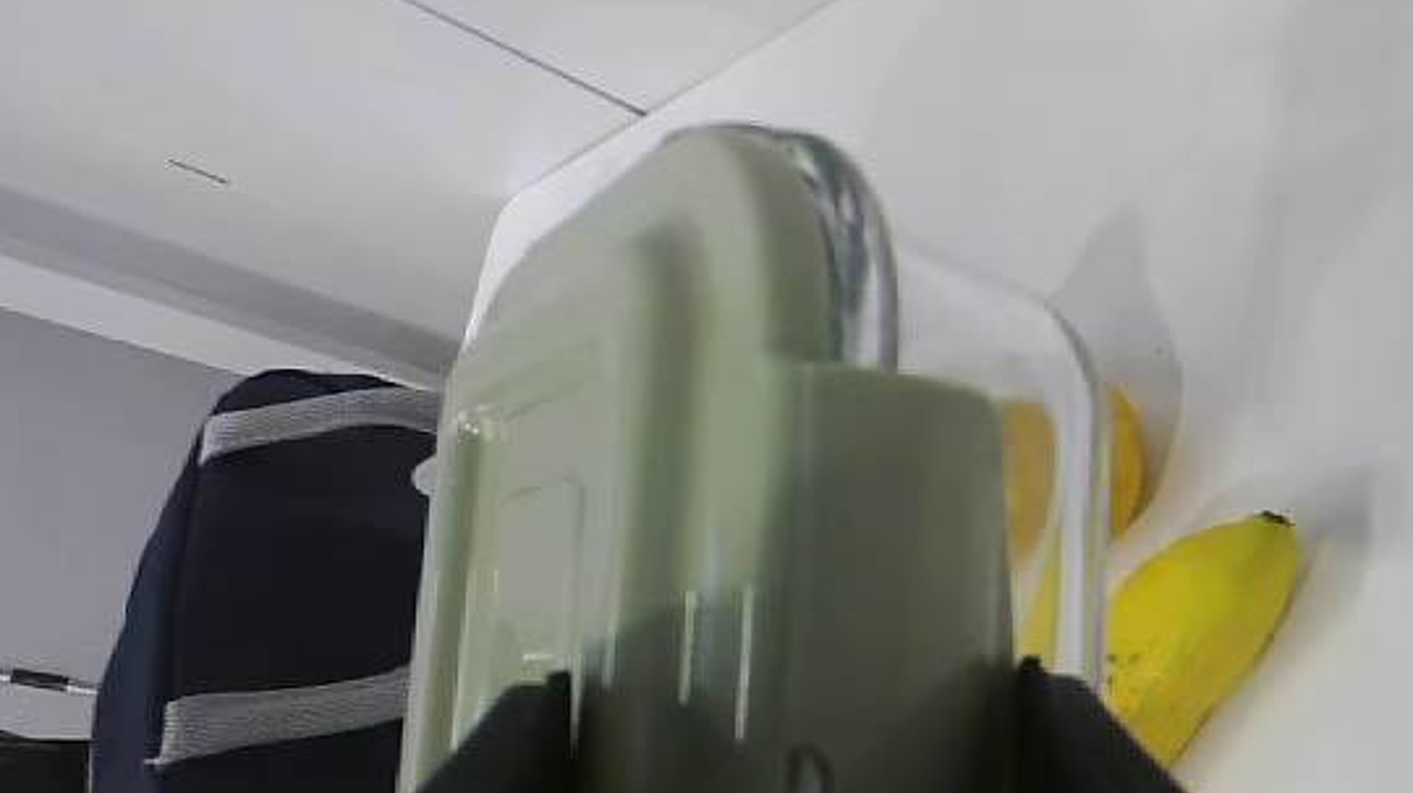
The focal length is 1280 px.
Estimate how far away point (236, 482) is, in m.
0.397
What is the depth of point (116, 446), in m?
1.350
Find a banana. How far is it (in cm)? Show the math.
Location: (1197, 613)
Edges: (1138, 570), (1251, 663)
Size in the image = √((1251 − 1138)² + (663 − 570)²) = 146 px
Physical size ≈ 3.4 cm
Distance = focal length × physical size ÷ size in the image = 1280 × 3.4 ÷ 146 = 29.8 cm
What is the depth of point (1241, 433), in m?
0.349
